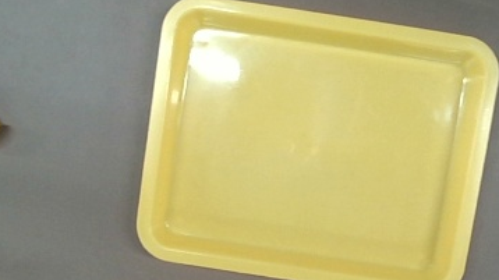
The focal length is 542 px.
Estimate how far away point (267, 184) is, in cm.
56.6
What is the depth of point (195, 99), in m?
0.559
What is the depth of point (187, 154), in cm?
56.4
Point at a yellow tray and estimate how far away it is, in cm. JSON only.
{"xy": [319, 145], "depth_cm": 56.2}
